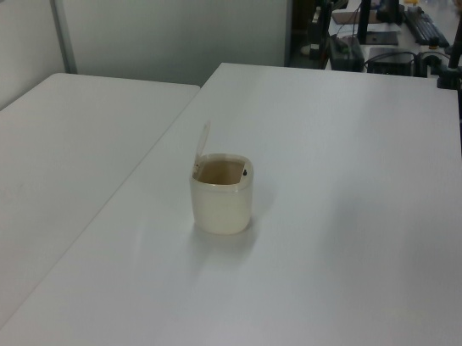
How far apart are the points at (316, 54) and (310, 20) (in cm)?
9.0
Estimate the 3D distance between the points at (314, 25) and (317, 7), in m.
0.038
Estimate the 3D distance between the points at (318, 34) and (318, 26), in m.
0.022
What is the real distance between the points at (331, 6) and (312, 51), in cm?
8.9
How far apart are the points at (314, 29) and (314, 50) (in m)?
0.067
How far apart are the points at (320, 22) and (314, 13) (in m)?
0.028
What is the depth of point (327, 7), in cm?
99.6
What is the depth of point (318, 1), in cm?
96.7
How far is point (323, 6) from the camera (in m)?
0.969
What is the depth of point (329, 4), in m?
1.007
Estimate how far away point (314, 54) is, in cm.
104.9
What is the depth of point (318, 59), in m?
1.057
